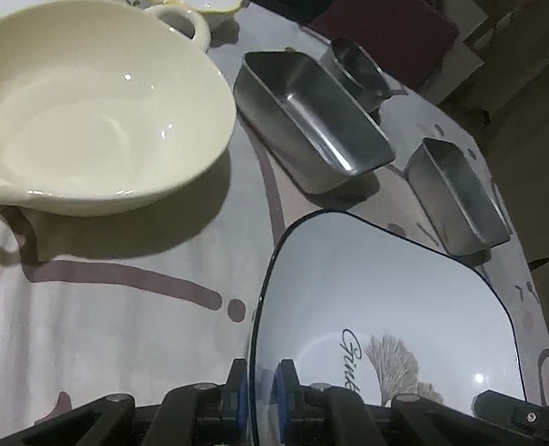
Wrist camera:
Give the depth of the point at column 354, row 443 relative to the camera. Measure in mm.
68 mm
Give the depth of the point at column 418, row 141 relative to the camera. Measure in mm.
502 mm
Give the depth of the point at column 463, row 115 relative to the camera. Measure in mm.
2644 mm
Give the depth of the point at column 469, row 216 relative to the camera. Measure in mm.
446 mm
